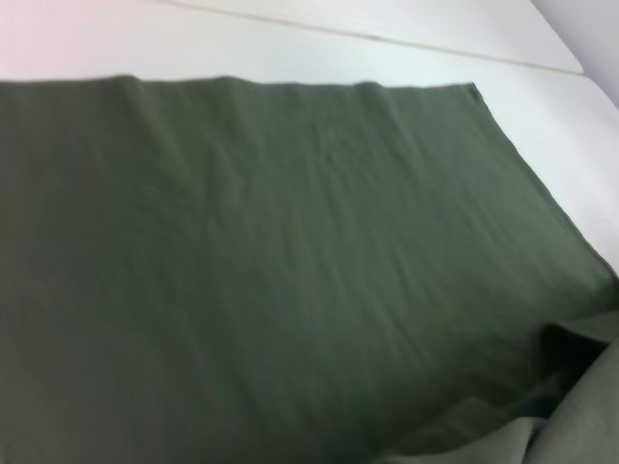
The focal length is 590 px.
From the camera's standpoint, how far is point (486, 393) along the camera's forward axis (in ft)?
1.199

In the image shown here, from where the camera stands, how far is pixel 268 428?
270 millimetres

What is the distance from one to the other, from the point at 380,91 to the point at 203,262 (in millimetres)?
286

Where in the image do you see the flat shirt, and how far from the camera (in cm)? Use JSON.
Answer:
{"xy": [290, 252], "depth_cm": 34.1}

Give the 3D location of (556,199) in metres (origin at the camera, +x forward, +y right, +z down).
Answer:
(0.585, 0.249, -0.036)

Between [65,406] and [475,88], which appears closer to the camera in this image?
[65,406]

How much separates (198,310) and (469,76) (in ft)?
1.567

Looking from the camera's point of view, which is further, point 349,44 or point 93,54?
point 349,44

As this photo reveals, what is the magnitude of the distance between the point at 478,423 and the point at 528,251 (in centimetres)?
19.5

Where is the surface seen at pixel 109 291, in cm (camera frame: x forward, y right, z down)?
(26.8, -8.8, 2.5)

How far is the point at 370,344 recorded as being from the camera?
0.336 m

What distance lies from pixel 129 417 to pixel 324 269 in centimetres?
14.7

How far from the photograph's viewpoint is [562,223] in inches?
21.36

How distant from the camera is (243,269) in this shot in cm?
30.7

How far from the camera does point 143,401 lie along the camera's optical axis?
250 mm

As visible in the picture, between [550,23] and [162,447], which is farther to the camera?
[550,23]

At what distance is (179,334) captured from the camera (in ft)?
0.912

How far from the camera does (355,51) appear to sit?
1.765 feet
